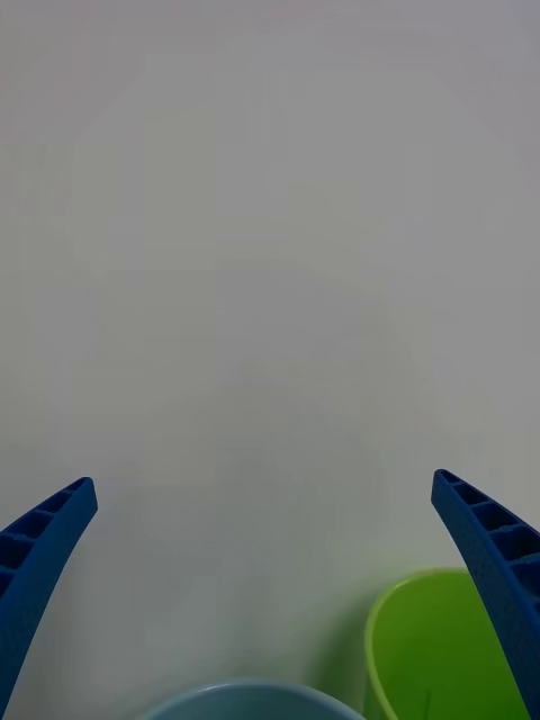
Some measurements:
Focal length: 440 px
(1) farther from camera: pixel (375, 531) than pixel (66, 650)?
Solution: yes
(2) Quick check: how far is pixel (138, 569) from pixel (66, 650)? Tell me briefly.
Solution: I get 4.6 cm.
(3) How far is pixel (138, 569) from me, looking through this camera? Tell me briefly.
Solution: Roughly 21.6 cm from the viewpoint.
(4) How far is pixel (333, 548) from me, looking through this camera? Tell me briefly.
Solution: It's roughly 27.5 cm from the lens.
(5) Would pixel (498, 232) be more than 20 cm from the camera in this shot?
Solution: yes
